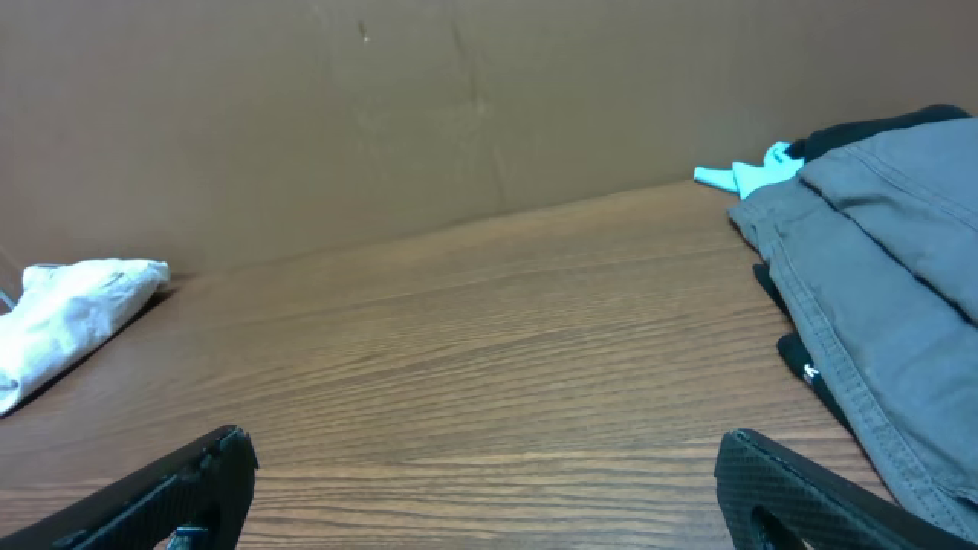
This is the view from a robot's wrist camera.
1. Q: lateral offset of the pale grey cloth at (888, 333) from the end effector's fingertips. Answer in centimetres.
22.4 cm right
2. how far forward along the gripper's axis is the pale grey cloth at (888, 333) relative to the finger tips
Answer in centimetres.
roughly 16.4 cm
